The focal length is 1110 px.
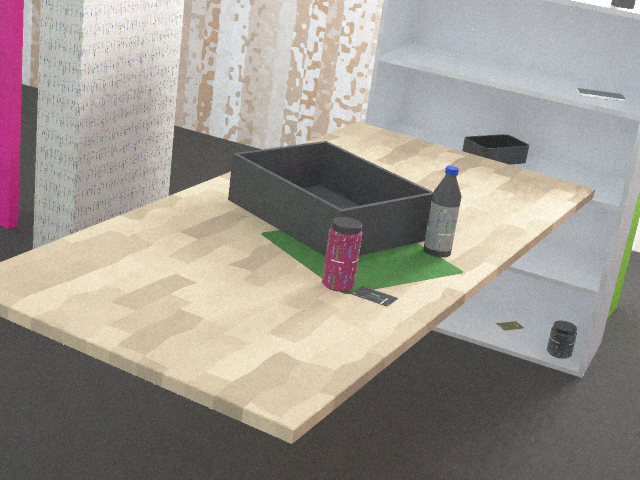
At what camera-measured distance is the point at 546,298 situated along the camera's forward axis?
12.885ft

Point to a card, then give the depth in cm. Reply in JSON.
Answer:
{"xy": [374, 296], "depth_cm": 231.8}

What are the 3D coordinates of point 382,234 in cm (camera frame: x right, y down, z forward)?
(14.2, -1.3, 253.3)

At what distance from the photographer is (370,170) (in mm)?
2750

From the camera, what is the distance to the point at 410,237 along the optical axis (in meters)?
2.603

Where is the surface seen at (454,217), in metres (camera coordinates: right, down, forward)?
(0.306, -0.051, 2.532)

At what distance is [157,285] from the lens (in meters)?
2.237

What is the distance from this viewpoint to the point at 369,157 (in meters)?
3.186

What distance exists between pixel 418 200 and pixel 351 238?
35.5 centimetres

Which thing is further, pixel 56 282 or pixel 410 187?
pixel 410 187

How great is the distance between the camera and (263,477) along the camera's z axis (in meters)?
2.893

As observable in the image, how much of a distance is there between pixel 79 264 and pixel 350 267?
55.6 cm

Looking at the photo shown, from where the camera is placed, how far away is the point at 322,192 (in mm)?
2855

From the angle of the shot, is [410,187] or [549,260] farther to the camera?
[549,260]

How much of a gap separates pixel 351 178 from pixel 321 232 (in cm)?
36.6

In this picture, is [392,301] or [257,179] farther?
[257,179]

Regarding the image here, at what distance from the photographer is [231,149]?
534.2cm

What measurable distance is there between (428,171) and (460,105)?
30.82 inches
